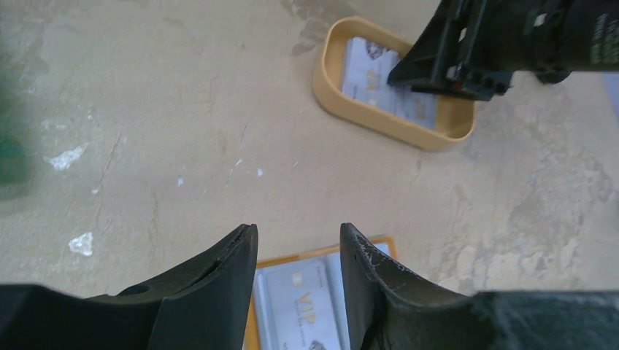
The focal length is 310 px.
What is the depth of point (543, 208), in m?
0.420
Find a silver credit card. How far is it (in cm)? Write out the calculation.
Pixel: (297, 284)
Edge pixels: (273, 315), (332, 304)
Size in the image = √((332 − 273)² + (315 − 304)²) = 60 px
True size ≈ 5.4 cm
Distance = focal length × true size / size in the image = 310 × 5.4 / 60 = 27.9 cm
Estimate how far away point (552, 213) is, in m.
0.424
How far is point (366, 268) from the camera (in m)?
0.089
